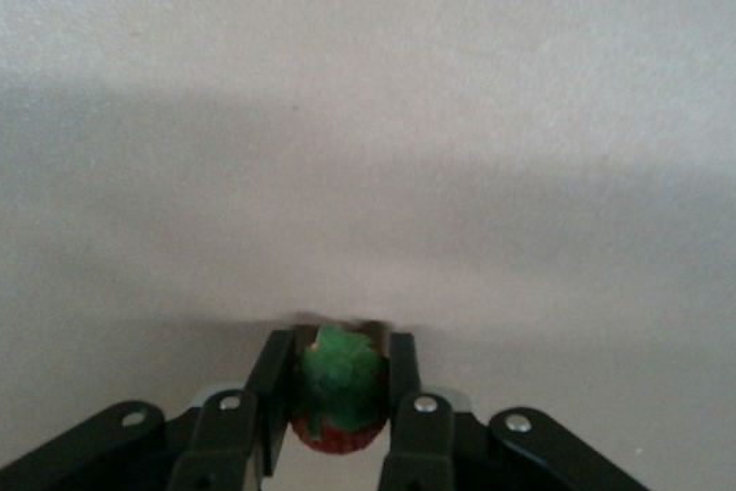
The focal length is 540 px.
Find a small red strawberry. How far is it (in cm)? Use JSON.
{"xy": [339, 411], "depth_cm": 13.5}
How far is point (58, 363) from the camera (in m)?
0.156
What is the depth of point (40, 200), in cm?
15.0
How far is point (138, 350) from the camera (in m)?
0.158
